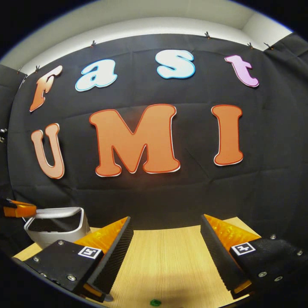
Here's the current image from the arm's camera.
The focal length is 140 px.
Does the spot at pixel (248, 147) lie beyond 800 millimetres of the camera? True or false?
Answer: False.
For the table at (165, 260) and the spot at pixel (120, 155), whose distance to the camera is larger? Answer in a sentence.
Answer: Seen from the camera, of the table at (165, 260) and the spot at pixel (120, 155) the further one is the spot at pixel (120, 155).
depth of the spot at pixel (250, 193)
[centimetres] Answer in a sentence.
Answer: The distance between the lens and the spot at pixel (250, 193) is 60.6 centimetres.
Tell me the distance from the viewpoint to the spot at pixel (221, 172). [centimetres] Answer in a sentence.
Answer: The distance between the lens and the spot at pixel (221, 172) is 59.3 centimetres.
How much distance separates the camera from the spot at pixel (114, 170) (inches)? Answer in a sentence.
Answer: The spot at pixel (114, 170) is at a depth of 23.2 inches.
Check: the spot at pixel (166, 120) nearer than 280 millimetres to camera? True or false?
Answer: False.
